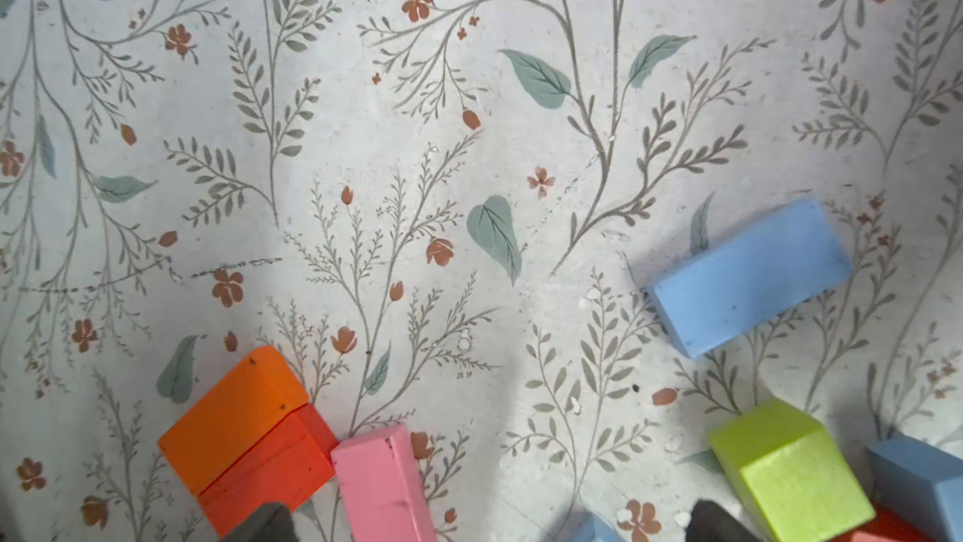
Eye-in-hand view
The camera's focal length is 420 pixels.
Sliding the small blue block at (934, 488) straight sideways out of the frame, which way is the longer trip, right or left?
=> left
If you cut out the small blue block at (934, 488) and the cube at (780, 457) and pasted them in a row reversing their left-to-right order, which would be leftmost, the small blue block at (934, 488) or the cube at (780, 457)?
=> the small blue block
